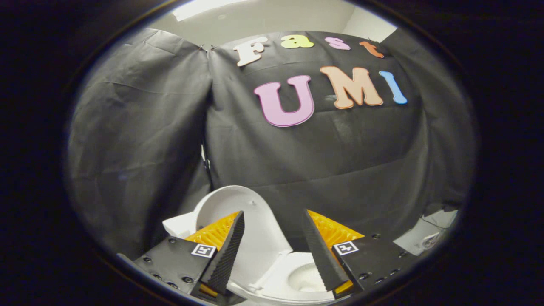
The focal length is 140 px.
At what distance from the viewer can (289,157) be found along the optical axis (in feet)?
2.144

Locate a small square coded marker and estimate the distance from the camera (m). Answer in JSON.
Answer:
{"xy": [203, 250], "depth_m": 0.062}

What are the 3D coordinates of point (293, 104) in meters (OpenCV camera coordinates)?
(0.087, -0.310, 0.643)

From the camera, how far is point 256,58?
0.644m

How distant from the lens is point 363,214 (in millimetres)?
600

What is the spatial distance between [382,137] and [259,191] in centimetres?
72.2

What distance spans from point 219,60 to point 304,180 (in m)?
1.056

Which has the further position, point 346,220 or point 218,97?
point 218,97

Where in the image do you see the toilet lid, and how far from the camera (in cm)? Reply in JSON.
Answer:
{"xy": [250, 221], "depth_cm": 42.1}

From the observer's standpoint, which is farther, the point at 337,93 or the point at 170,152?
the point at 337,93

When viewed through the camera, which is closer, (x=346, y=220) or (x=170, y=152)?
(x=170, y=152)

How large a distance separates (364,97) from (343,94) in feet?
0.427

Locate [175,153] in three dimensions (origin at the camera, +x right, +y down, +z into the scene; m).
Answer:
(-0.435, -0.025, 0.495)

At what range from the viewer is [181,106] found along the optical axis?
1.678 feet

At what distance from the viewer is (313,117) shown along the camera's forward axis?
62.7 cm

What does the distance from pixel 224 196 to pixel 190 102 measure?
57.2 cm

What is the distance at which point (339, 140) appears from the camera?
0.613 m

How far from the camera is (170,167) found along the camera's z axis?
463 mm

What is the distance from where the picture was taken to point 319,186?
0.632 meters
